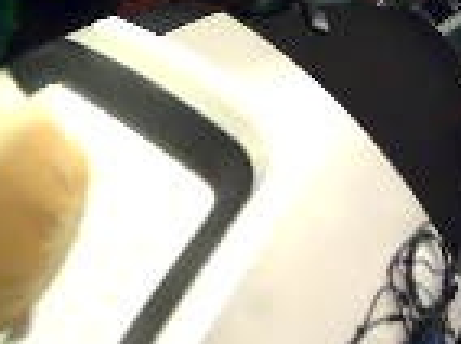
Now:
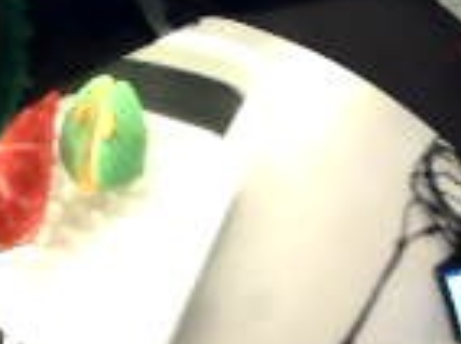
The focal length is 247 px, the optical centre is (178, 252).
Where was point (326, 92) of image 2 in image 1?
[338, 157]
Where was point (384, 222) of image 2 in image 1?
[354, 303]
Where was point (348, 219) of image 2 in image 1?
[321, 301]
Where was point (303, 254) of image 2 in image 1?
[268, 331]
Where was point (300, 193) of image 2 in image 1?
[282, 267]
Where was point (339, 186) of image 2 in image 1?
[322, 266]
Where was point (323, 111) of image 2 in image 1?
[329, 179]
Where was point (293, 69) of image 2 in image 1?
[313, 122]
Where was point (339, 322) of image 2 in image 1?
out of view
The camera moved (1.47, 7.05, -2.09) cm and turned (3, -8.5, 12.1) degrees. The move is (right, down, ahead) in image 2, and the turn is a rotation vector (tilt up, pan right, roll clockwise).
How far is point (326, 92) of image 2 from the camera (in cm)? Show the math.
Match in image 1: (338, 157)
Lens distortion: too large to triangulate
Estimated depth ≈ 28.4 cm
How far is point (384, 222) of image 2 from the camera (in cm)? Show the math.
Match in image 1: (354, 303)
Lens distortion: too large to triangulate
Estimated depth ≈ 25.1 cm
